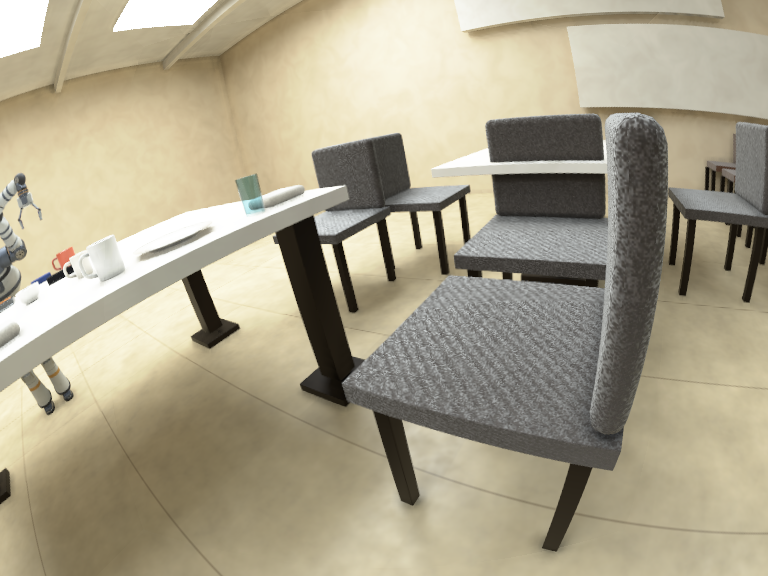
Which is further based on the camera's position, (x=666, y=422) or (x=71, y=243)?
(x=71, y=243)

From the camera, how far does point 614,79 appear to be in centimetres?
255.6

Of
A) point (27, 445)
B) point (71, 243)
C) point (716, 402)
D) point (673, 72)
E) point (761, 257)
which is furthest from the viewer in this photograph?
point (71, 243)

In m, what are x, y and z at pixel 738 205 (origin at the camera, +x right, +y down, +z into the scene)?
(1.766, -0.411, 1.111)

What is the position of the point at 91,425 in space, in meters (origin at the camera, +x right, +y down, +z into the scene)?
(-1.502, 0.706, 1.299)

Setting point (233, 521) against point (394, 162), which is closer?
point (233, 521)

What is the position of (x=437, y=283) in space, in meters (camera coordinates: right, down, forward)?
(0.312, -0.026, 2.067)

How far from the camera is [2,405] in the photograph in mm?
1515

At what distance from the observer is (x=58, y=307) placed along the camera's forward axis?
59.3 centimetres

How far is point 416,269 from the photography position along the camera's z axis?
2320 millimetres

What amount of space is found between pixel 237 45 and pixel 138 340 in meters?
5.637

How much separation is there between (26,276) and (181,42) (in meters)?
4.217

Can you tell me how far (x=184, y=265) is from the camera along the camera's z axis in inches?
28.16

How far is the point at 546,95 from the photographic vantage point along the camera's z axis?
10.334 feet

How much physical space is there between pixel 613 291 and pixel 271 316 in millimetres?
1994

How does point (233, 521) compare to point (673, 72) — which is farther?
point (673, 72)

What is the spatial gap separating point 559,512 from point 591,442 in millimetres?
261

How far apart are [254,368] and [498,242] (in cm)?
122.2

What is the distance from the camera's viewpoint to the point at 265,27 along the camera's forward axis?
455.7 centimetres

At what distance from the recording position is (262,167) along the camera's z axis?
19.844ft

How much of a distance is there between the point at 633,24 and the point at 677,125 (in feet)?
3.620

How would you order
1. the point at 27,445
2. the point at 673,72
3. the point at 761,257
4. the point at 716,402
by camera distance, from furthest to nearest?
the point at 673,72 → the point at 761,257 → the point at 27,445 → the point at 716,402

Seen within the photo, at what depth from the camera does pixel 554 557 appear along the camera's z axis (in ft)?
1.955
